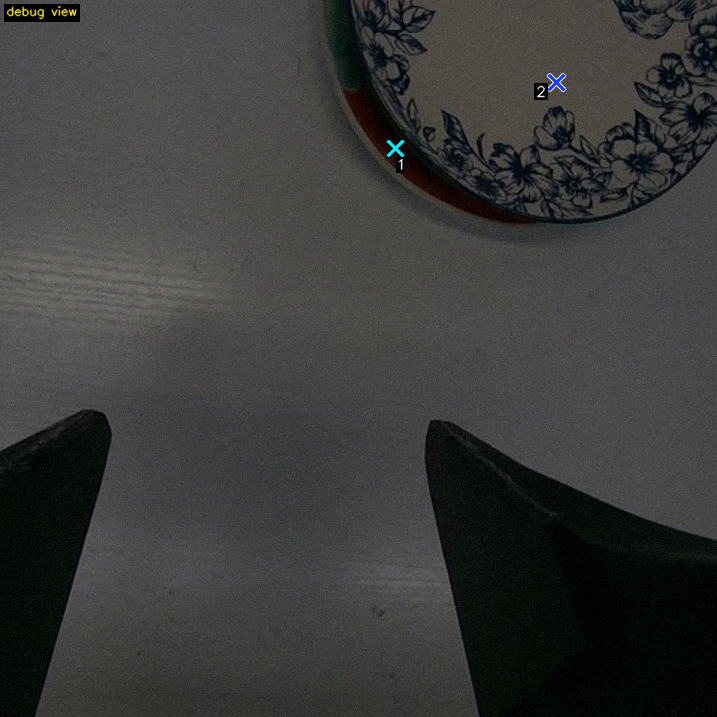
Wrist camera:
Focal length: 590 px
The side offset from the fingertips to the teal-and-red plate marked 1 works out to 5.8 cm to the right.
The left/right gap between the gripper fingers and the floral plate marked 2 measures 14.2 cm to the right.
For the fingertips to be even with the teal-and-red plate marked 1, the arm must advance 18.4 cm.
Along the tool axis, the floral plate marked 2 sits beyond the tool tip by 21.9 cm.
